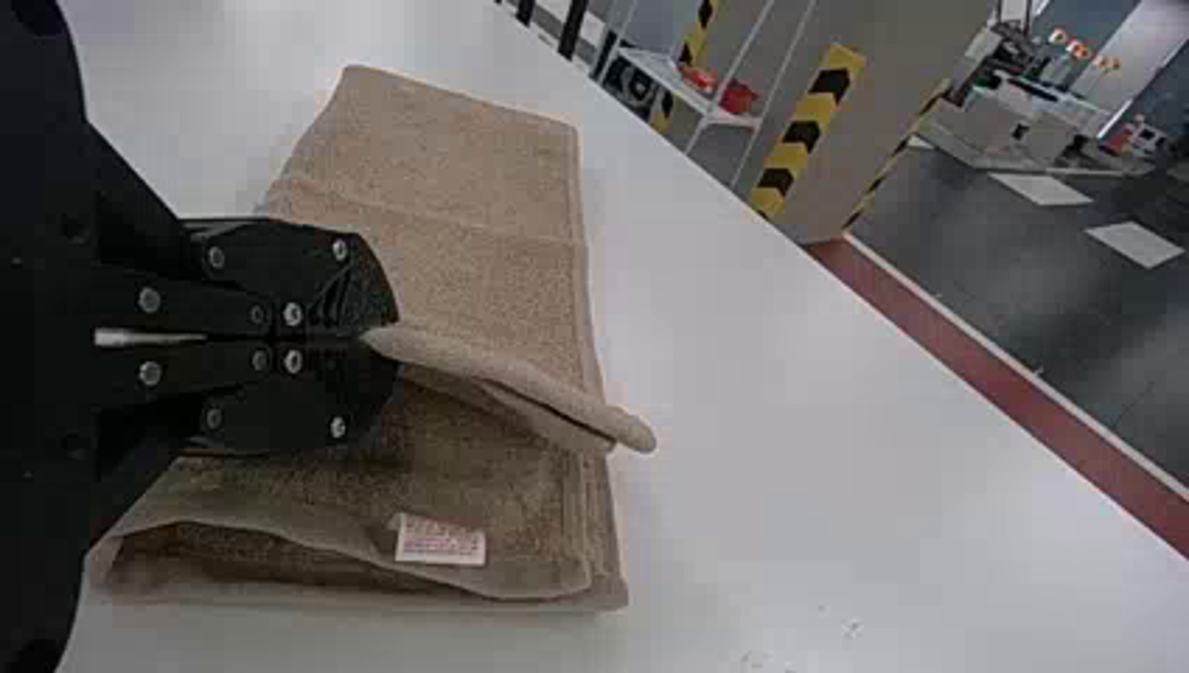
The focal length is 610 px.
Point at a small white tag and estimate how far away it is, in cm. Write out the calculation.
Position in the image: (436, 542)
Opposite edges: (400, 537), (484, 543)
Size in pixels = √((484 - 400)² + (543 - 537)²) = 84 px
Real size ≈ 2.7 cm
Depth = focal length · real size / size in pixels = 610 · 2.7 / 84 = 19.6 cm
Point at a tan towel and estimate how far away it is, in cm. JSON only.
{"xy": [436, 172], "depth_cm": 38.0}
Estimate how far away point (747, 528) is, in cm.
27.4
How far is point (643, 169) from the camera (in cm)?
55.3
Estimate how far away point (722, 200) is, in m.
0.56
